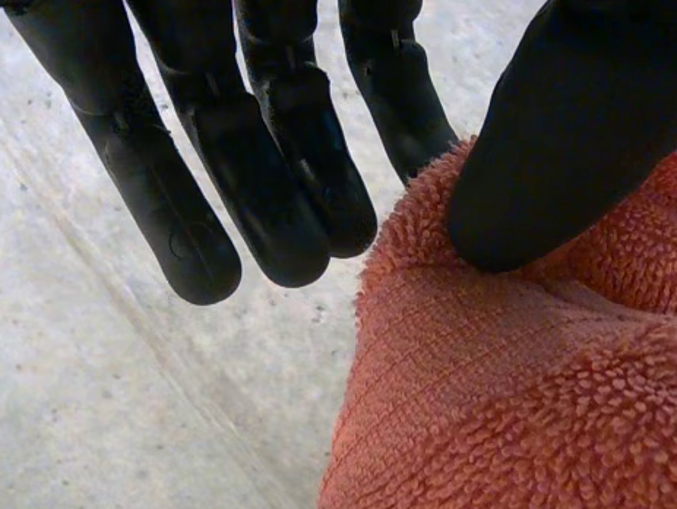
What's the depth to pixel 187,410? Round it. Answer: Depth: 64 cm.
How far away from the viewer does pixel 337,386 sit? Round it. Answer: Roughly 70 cm from the viewpoint.
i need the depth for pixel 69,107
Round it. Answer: I'd say 82 cm.
